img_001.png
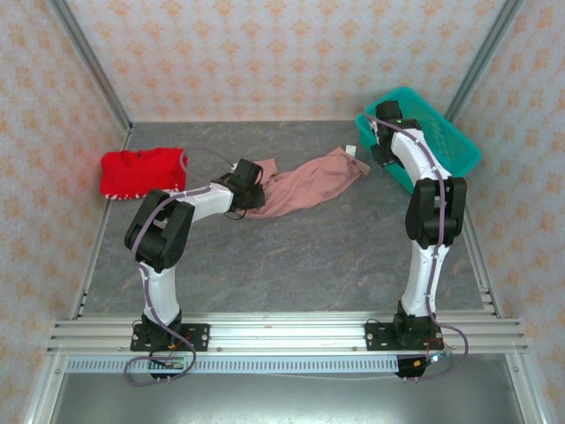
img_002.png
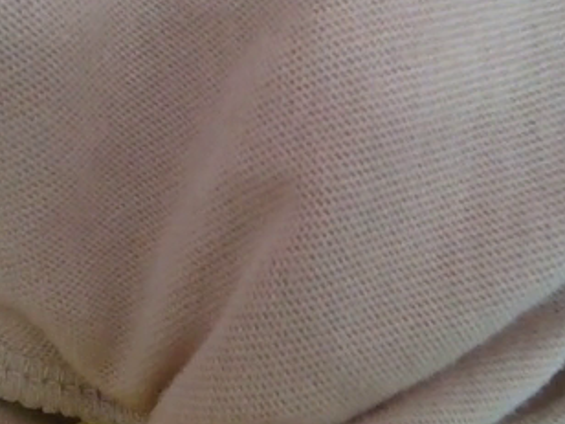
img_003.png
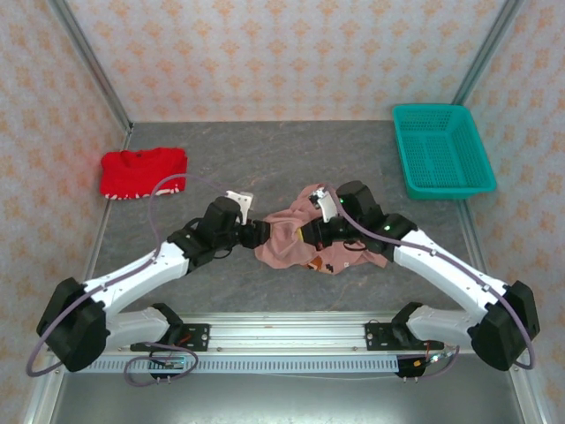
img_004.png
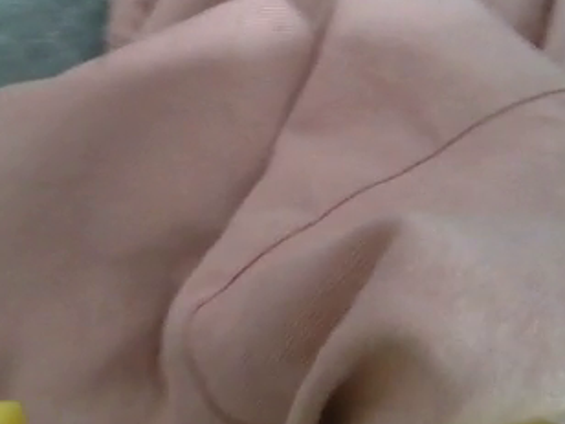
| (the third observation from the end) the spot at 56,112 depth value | 0.078 m |
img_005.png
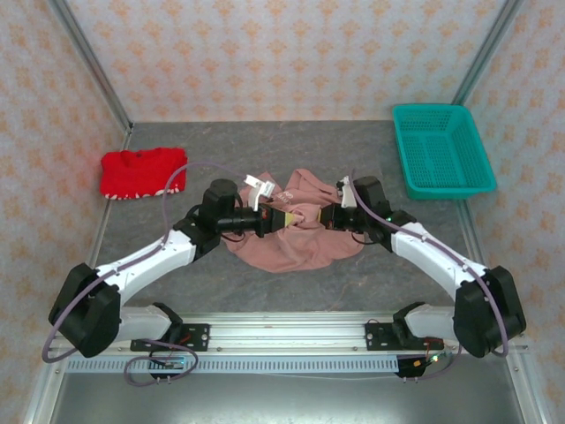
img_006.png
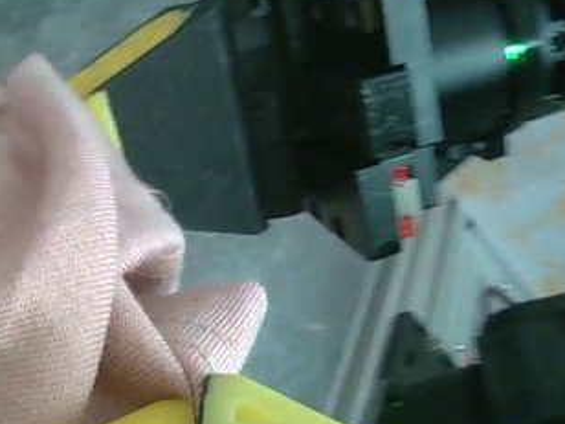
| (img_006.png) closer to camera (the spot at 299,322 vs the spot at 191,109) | the spot at 191,109 |
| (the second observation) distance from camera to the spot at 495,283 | 0.068 m |
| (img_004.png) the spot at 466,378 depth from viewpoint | 0.073 m |
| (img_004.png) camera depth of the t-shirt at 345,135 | 0.166 m |
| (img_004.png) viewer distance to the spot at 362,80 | 0.169 m |
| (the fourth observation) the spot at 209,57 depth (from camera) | 0.169 m |
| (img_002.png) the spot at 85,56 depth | 0.076 m |
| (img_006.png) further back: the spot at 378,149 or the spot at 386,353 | the spot at 386,353 |
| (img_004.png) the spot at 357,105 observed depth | 0.168 m |
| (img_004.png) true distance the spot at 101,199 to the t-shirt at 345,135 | 0.062 m |
